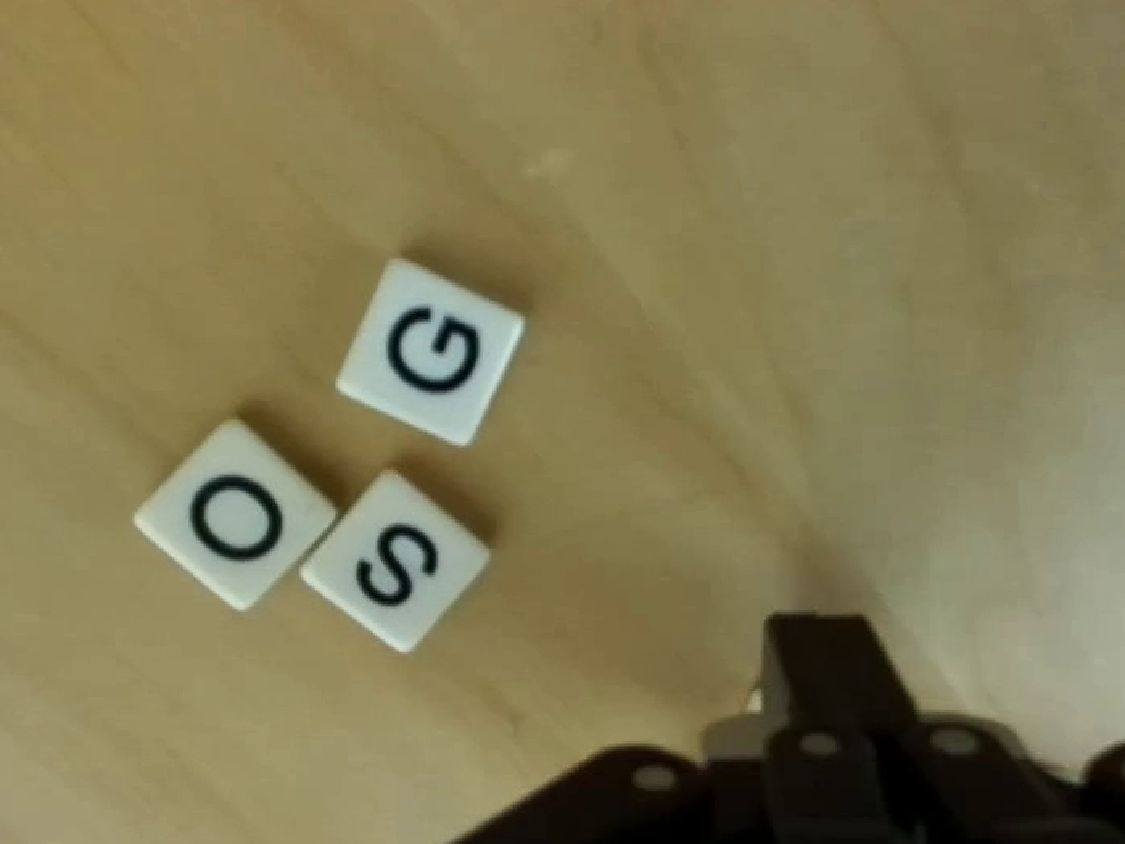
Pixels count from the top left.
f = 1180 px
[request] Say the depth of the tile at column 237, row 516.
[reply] 151 mm
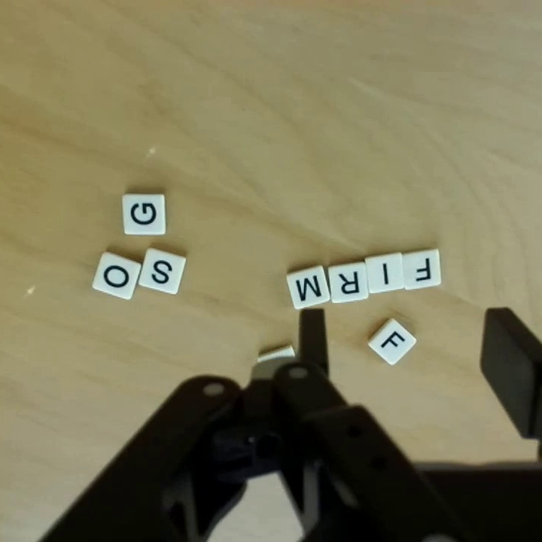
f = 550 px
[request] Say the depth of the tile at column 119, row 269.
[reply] 262 mm
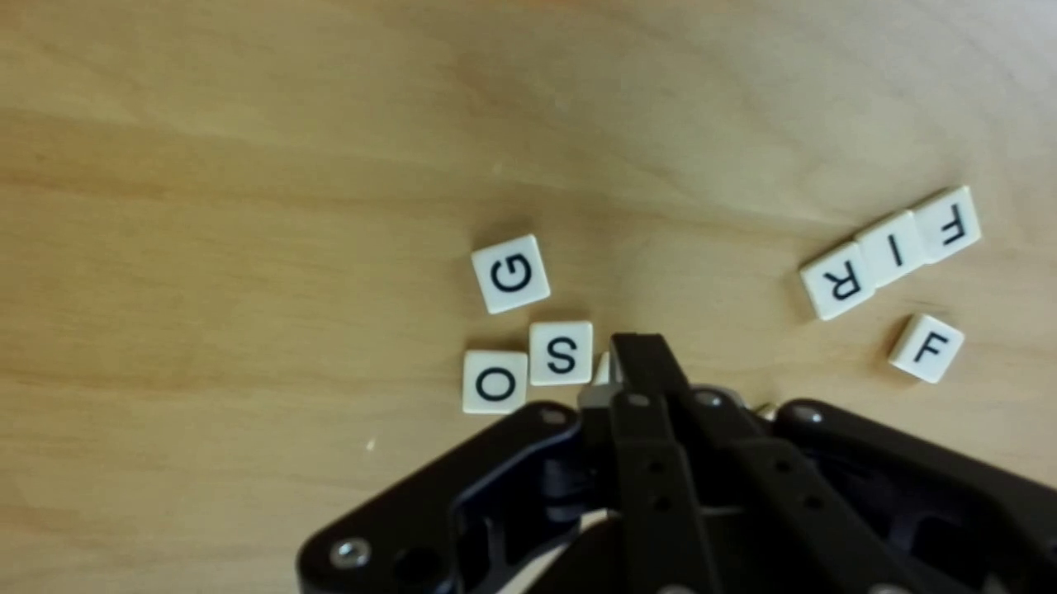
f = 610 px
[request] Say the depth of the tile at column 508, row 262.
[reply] 169 mm
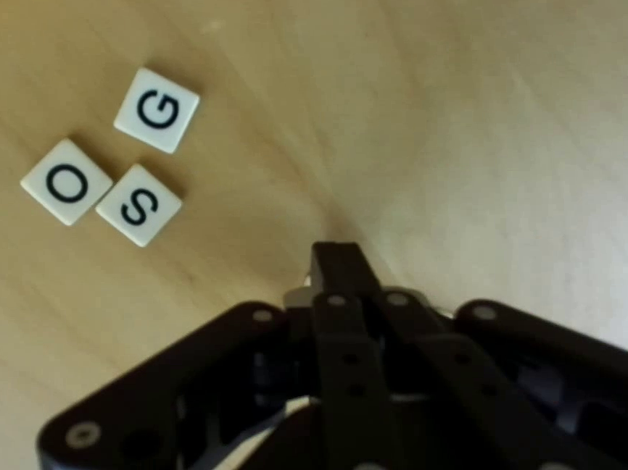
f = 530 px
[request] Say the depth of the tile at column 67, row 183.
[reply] 151 mm
